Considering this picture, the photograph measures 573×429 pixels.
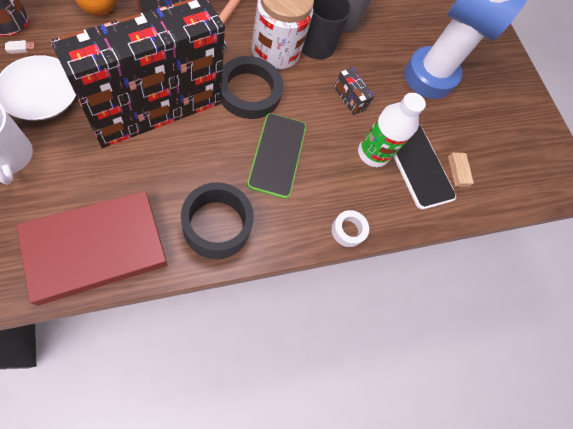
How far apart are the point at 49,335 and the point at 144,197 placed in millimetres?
782

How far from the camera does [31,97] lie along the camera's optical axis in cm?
57.3

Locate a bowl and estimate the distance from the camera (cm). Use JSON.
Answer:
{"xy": [34, 88], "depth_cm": 57.9}

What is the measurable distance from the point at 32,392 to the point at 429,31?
4.190ft

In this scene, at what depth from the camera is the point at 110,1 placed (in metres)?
0.625

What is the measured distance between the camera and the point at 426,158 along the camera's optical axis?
665 millimetres

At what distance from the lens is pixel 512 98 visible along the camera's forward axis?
29.96 inches

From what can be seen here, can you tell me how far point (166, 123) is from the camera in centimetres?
60.3

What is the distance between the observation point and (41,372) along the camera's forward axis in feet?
3.313

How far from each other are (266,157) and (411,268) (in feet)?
2.908

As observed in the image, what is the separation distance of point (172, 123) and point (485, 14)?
0.479 meters

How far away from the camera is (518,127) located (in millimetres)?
738

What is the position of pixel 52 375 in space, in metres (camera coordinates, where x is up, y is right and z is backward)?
(-0.436, -0.631, -1.012)

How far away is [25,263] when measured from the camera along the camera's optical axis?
1.537 feet

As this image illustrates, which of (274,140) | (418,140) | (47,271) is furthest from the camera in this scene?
(418,140)

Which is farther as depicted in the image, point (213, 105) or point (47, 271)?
point (213, 105)

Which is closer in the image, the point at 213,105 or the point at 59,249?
the point at 59,249

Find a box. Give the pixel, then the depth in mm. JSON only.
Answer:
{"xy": [353, 91], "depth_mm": 649}

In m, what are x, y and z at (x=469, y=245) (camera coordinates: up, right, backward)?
(-0.107, 0.628, -1.402)
